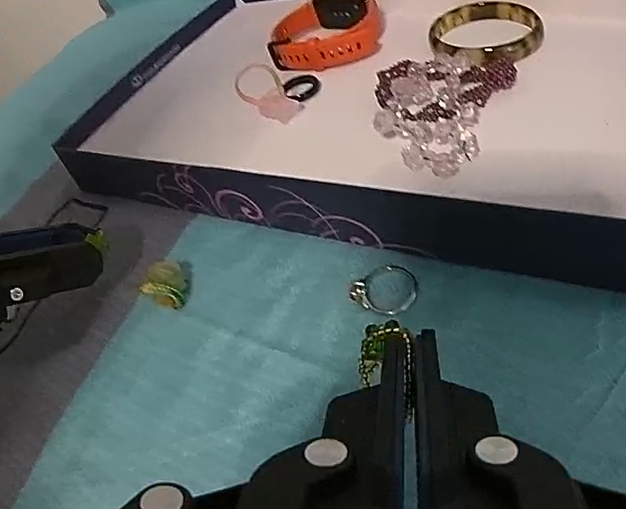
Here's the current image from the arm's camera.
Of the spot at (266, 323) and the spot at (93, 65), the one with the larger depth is the spot at (93, 65).
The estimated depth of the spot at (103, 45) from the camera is 47.8 cm.
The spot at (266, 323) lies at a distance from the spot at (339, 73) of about 15.3 cm.
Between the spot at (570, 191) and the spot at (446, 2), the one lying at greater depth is the spot at (446, 2).
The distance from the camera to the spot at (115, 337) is 20.1 cm.
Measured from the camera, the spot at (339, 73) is 26.9 cm away.
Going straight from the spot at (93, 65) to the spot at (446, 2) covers 33.5 cm.
